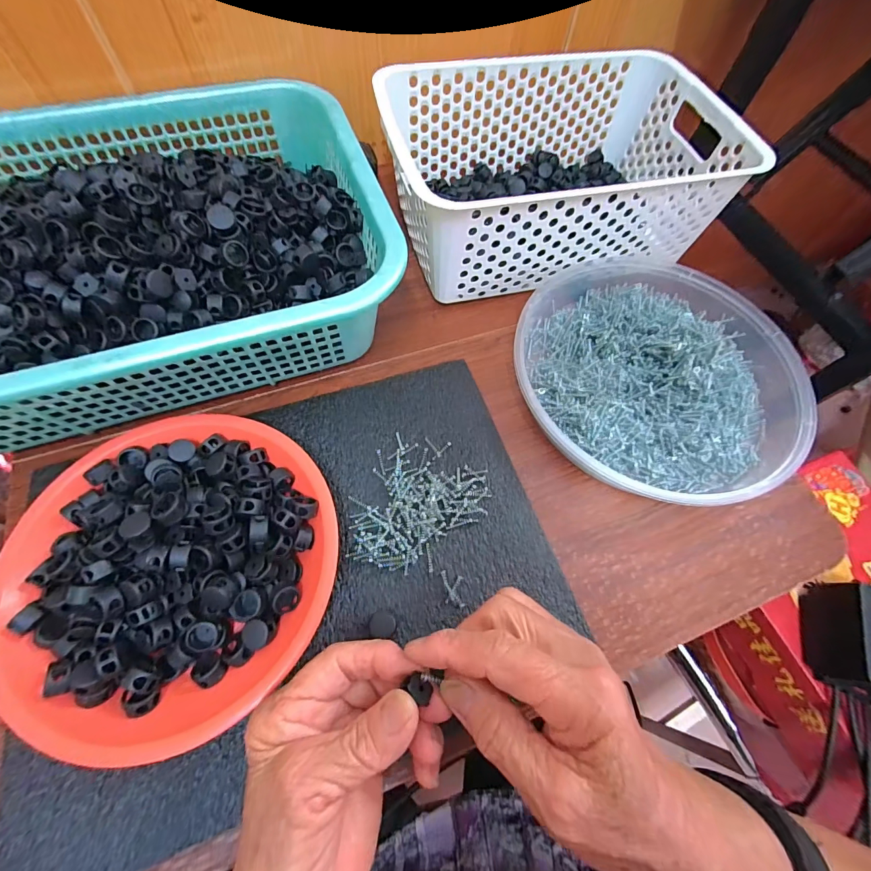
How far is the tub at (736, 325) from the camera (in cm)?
33.9
